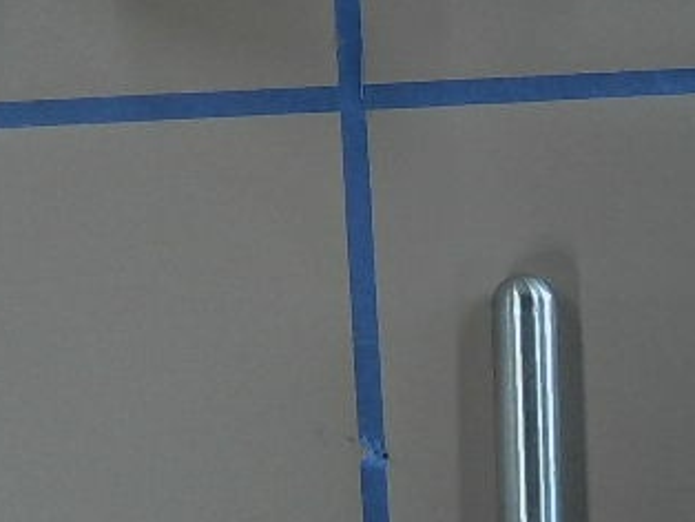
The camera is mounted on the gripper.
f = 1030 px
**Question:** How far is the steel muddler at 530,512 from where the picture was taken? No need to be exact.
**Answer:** ~378 millimetres.

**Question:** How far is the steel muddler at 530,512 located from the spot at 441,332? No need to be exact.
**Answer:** ~74 millimetres.

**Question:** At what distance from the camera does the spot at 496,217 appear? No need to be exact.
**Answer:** ~390 millimetres.

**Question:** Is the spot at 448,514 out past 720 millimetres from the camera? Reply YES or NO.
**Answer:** NO.

